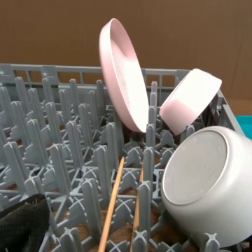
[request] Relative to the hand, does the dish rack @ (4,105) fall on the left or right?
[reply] Left!
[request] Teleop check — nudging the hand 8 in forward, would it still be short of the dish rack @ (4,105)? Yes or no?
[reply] yes
